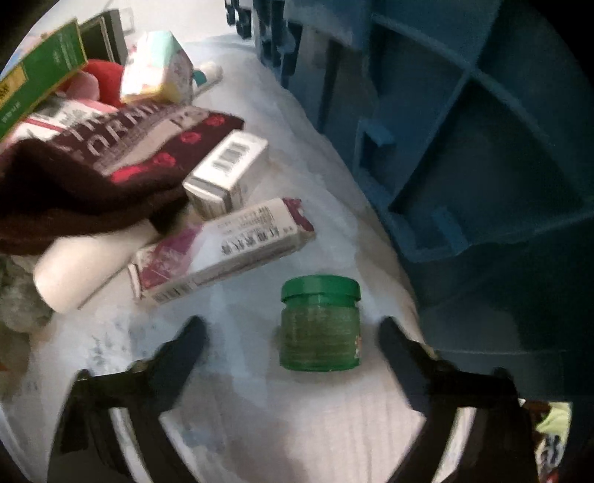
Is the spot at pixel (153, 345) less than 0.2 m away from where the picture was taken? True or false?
true
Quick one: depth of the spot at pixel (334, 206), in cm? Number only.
14.2
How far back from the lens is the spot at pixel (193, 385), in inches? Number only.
4.0
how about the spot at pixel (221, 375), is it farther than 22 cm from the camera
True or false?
false
